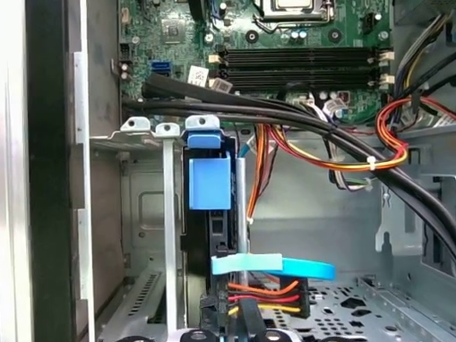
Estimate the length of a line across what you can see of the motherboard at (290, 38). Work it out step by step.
Actual size ≈ 24.4 cm
Opposite edges: (121, 38), (391, 38)
Size in the image = 391 - 121 = 270 px
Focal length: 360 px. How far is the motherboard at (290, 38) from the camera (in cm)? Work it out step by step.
Distance from the camera = focal length · actual size / size in the image = 360 · 24.4 / 270 = 32.5 cm
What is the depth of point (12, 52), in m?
0.336
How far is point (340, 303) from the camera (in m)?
0.290
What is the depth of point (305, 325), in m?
0.249
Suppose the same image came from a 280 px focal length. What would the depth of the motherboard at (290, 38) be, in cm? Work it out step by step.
Distance from the camera = focal length · actual size / size in the image = 280 · 24.4 / 270 = 25.3 cm
